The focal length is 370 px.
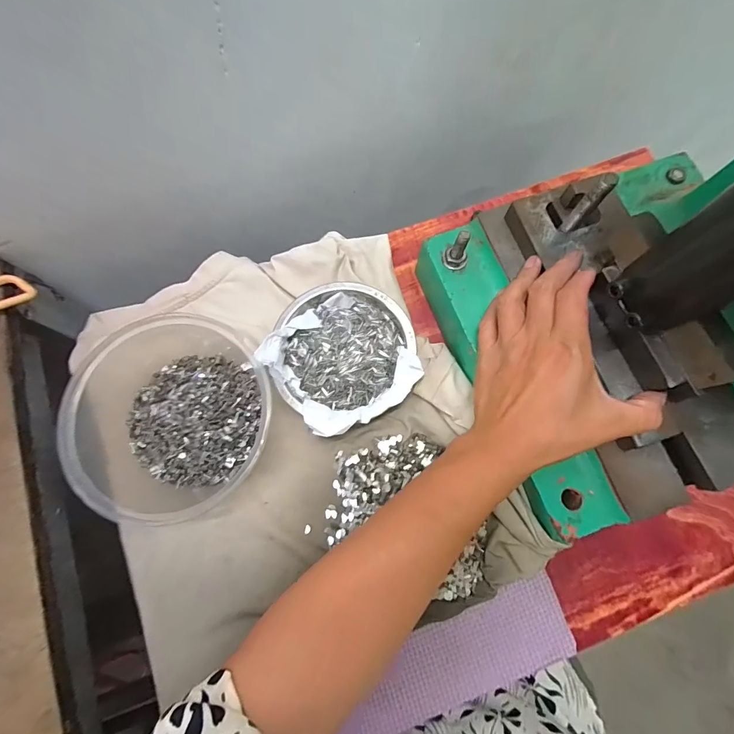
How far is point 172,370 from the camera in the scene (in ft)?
1.012

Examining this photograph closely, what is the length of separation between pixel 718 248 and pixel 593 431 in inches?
4.40

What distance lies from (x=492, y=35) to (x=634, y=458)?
1.291ft

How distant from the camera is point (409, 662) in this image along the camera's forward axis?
280 mm

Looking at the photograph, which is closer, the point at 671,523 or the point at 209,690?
the point at 209,690

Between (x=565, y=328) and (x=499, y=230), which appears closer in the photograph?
(x=565, y=328)

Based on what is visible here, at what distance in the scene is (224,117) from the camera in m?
0.433

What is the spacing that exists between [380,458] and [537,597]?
0.163m

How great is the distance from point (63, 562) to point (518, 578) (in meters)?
0.372

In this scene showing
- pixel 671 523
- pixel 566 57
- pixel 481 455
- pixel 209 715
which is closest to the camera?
pixel 209 715

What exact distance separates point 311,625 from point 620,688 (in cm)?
121.7

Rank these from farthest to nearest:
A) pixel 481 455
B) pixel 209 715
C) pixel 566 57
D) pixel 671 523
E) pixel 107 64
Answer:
pixel 566 57 > pixel 671 523 > pixel 107 64 > pixel 481 455 > pixel 209 715

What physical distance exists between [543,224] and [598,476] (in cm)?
19.0

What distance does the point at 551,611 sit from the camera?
28.9cm

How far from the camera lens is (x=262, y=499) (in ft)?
1.001

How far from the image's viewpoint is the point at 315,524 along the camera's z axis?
0.992 feet

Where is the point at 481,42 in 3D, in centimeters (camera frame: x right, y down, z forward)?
(10.8, -30.8, 35.8)

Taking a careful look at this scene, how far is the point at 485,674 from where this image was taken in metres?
0.278

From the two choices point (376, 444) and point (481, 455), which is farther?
point (376, 444)

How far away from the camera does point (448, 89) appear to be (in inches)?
15.05

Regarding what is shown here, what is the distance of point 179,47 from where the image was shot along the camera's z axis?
351 mm

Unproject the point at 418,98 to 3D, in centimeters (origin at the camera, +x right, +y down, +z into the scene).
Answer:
(5.2, -27.2, 38.0)

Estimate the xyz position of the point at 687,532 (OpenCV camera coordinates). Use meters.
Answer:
(0.268, 0.140, 0.313)
